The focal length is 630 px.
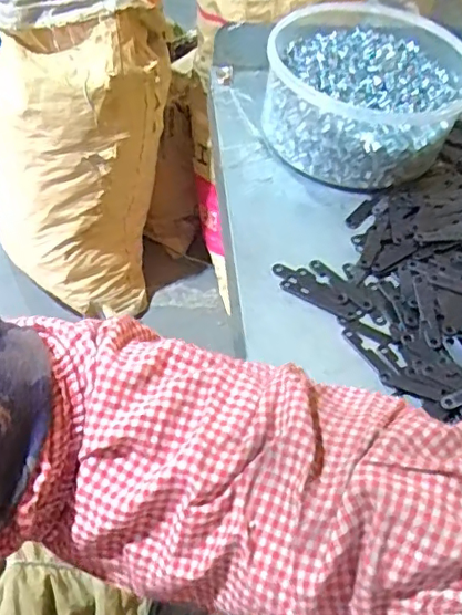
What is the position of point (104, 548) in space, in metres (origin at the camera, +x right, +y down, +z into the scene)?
(-0.056, 0.107, 0.270)

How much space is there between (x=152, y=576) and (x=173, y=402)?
0.255ft

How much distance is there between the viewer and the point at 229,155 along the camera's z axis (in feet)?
1.63

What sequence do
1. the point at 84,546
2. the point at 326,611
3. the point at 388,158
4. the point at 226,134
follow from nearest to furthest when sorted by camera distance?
the point at 326,611, the point at 84,546, the point at 388,158, the point at 226,134

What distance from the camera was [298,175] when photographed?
0.49 metres

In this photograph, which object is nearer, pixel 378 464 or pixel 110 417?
pixel 378 464

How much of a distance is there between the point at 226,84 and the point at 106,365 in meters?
0.37

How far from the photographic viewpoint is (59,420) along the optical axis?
259 millimetres

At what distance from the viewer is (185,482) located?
9.82 inches

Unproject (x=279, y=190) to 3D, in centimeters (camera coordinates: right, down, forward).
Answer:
(3.5, -8.6, 47.2)

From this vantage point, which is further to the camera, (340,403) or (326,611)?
(340,403)

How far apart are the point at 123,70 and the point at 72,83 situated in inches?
3.65

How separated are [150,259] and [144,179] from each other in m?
0.29

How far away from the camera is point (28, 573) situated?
0.47 m

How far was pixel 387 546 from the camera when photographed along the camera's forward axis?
22.1 centimetres

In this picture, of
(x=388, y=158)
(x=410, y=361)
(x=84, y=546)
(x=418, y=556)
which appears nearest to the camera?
(x=418, y=556)

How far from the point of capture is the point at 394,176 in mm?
480

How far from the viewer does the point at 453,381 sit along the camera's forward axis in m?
0.36

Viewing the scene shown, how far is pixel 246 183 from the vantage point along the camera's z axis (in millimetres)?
475

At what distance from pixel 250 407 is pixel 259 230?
19.8 centimetres

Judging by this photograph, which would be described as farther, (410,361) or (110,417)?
(410,361)

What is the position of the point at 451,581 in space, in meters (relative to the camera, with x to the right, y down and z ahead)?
(0.079, 0.099, 0.228)

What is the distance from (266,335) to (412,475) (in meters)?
0.16
